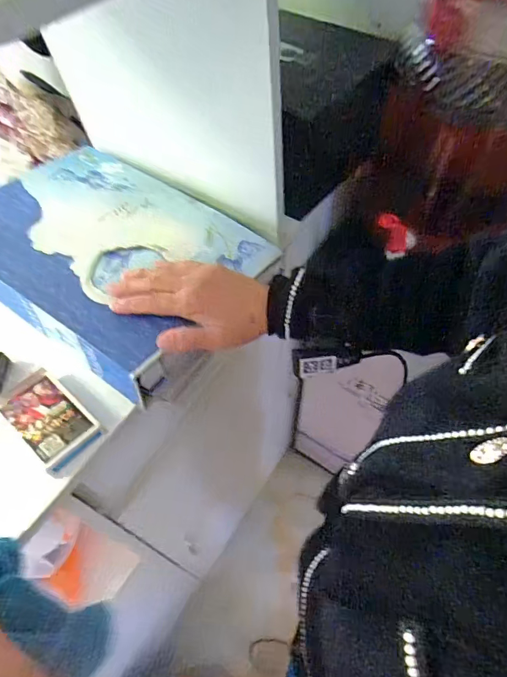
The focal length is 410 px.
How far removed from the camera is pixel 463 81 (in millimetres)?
454

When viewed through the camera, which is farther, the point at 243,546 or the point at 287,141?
the point at 243,546

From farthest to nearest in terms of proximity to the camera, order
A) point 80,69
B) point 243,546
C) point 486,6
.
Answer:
point 243,546
point 80,69
point 486,6

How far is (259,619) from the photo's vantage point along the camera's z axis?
106.9cm

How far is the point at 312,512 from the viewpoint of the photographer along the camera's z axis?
122.1cm

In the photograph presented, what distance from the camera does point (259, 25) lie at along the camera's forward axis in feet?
1.349

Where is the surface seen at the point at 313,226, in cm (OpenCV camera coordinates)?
(9.2, -16.3, 63.2)

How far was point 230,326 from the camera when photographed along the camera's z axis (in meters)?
0.400

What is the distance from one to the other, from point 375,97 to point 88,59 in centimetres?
33.8

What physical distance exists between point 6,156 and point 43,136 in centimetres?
13.2

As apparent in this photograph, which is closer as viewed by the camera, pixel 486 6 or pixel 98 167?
pixel 486 6

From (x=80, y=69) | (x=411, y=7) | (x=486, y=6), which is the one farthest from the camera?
(x=411, y=7)

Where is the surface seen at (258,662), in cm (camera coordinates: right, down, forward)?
(1.3, 88.7, 102.4)

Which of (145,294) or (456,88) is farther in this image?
(456,88)

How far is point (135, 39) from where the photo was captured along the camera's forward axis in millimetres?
480

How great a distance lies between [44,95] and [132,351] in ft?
2.318

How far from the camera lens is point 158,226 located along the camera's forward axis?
0.506 meters

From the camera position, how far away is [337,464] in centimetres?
114.7

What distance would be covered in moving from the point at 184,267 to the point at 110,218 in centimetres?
15.9

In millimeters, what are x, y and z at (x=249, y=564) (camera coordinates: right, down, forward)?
(-12, 649, 1104)

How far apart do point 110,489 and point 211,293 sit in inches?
11.26

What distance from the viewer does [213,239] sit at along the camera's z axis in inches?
19.59

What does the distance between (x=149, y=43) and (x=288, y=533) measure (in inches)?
45.63
